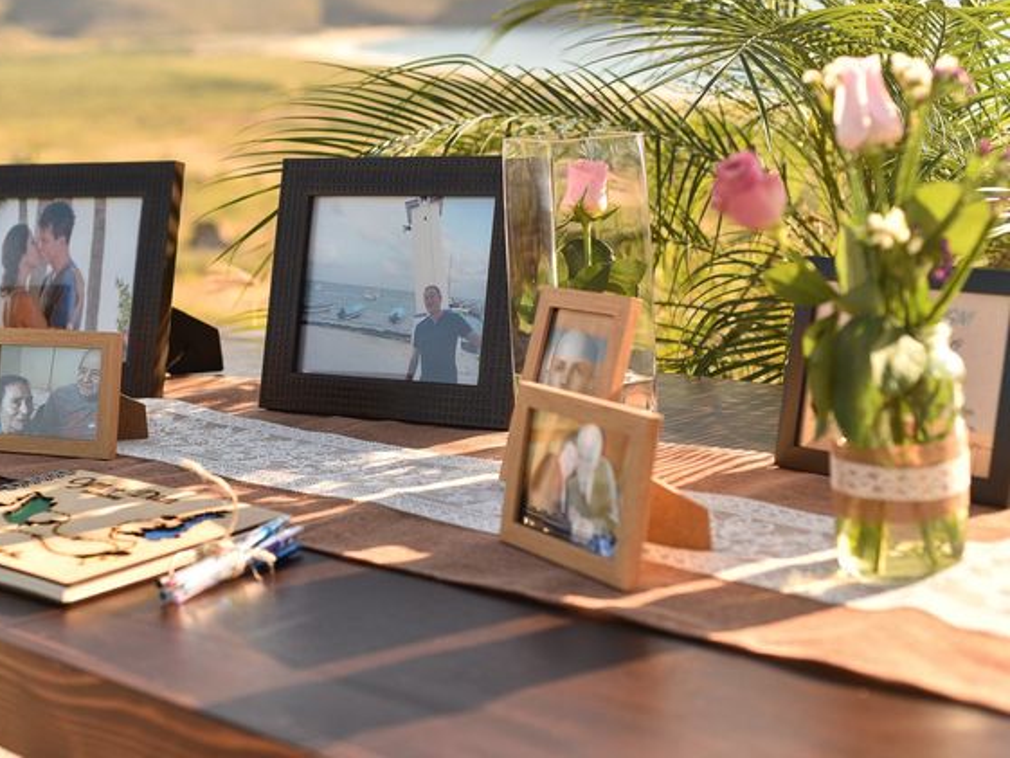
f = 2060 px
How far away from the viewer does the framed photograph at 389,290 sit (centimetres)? About 245.1 cm from the camera.
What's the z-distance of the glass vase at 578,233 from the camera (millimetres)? It's about 2098 mm away.
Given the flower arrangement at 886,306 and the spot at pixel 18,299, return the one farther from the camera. The spot at pixel 18,299 is the farther one.
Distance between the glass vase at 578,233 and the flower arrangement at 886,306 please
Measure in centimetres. My estimate is 42.7 cm.
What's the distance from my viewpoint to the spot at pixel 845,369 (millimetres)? It's roughly 1739 mm from the lens.
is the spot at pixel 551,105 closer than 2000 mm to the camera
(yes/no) No.
